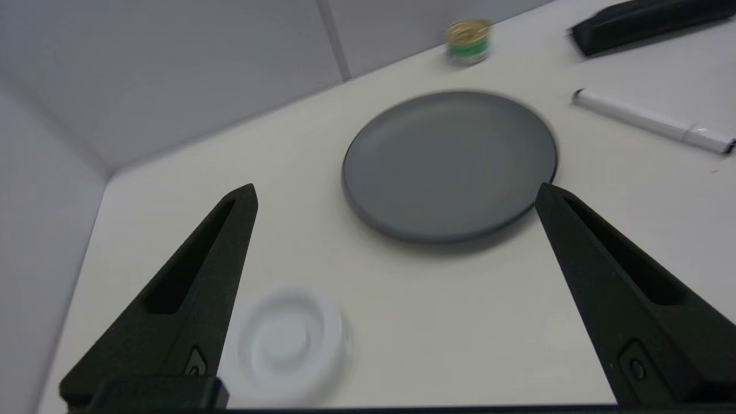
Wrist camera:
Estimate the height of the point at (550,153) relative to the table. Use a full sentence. Measured up from the table, the point at (550,153) is at 21 mm.
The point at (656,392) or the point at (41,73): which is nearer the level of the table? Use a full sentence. Of the point at (656,392) and the point at (41,73), the point at (41,73) is lower.
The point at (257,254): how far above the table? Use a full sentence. The point at (257,254) is 0 mm above the table.
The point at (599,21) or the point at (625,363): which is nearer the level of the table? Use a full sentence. Of the point at (599,21) and the point at (625,363), the point at (599,21) is lower.
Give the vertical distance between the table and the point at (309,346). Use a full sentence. Measured up from the table, the point at (309,346) is at 17 mm.
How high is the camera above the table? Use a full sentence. The lens's height over the table is 296 mm.
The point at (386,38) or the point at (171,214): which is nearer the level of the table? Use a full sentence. Of the point at (386,38) and the point at (171,214), the point at (171,214) is lower.
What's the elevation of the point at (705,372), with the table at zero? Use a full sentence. The point at (705,372) is 219 mm above the table.
